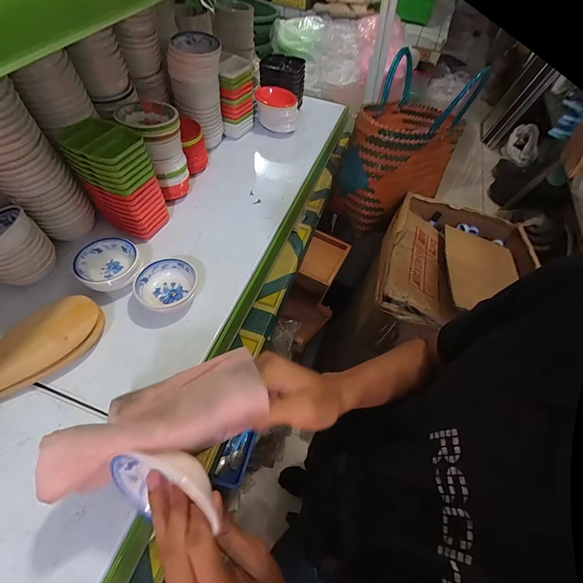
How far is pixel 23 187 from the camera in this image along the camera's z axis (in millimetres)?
422

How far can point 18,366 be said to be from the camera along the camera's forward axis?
37.2 centimetres

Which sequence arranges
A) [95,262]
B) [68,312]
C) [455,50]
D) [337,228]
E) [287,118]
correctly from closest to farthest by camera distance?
1. [68,312]
2. [95,262]
3. [287,118]
4. [337,228]
5. [455,50]

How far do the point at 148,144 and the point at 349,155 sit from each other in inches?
18.67

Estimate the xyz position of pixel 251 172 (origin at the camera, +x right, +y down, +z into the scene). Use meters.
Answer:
(-0.089, -0.263, 0.682)

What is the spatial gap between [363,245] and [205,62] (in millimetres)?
729

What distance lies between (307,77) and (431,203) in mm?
534

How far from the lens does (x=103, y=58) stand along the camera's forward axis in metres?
0.464

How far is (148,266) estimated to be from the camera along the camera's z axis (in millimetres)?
467

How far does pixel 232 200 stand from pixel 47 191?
28.8 centimetres

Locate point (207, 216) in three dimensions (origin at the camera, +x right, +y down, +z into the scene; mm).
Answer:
(-156, -140, 575)

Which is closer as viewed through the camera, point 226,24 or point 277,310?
point 277,310

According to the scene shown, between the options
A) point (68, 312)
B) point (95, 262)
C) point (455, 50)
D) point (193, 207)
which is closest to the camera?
point (68, 312)

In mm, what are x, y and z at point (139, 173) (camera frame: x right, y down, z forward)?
(-225, -174, 456)

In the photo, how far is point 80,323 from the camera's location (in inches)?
16.00

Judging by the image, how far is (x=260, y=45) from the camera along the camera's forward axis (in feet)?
3.637

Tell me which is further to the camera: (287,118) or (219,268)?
(287,118)

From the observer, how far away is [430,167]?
0.819 m

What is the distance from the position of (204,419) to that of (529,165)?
8.306 ft

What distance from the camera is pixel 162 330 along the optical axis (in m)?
0.448

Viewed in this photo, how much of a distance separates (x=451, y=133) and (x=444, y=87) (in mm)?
981

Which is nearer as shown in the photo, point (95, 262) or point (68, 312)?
point (68, 312)

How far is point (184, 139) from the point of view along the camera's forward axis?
584 mm
